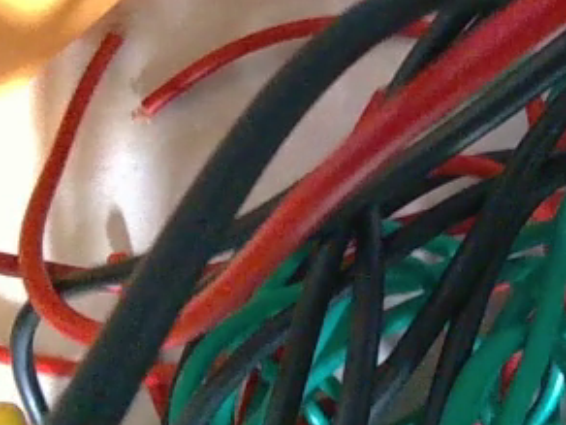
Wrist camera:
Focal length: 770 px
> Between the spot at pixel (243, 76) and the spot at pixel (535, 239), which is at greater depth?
spot at pixel (243, 76)
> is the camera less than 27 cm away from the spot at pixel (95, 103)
Yep.
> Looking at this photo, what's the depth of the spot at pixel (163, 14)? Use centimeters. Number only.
14.5
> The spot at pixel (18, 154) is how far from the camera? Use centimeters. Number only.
14.6
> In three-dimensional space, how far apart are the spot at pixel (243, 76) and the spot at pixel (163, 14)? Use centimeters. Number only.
2.0
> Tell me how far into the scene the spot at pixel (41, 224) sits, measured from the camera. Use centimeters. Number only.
13.6
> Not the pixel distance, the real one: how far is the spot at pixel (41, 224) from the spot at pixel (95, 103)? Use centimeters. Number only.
2.5
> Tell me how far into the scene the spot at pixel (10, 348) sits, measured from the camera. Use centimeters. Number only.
13.7
